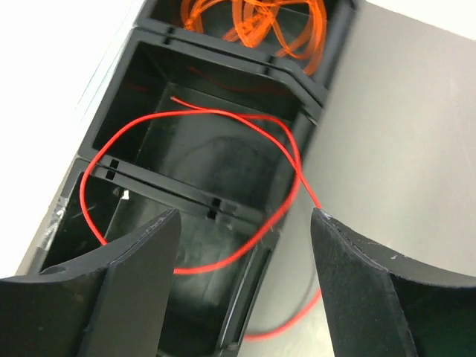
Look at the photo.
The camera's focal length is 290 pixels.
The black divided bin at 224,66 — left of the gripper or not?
yes
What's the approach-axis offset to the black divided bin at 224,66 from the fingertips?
5.7 inches
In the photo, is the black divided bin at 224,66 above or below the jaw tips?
above
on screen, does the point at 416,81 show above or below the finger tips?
above
